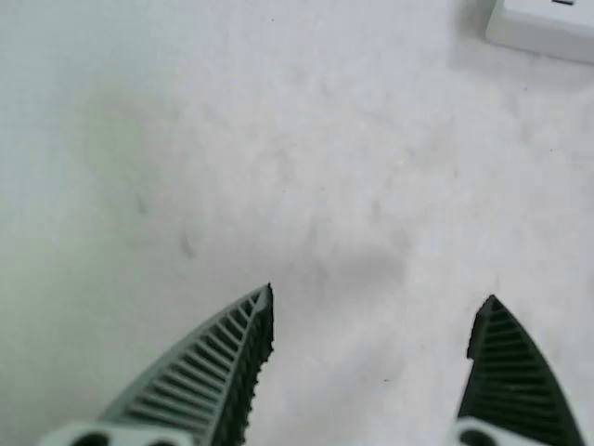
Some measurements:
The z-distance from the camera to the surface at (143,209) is 17.6 cm.
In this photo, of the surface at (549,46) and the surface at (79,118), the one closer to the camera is the surface at (549,46).
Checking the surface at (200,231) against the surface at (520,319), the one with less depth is the surface at (520,319).
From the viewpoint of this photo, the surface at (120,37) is 18.8 cm away.
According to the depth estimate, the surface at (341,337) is 15.7 cm from the camera.
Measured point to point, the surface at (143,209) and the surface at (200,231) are 2.7 cm apart.
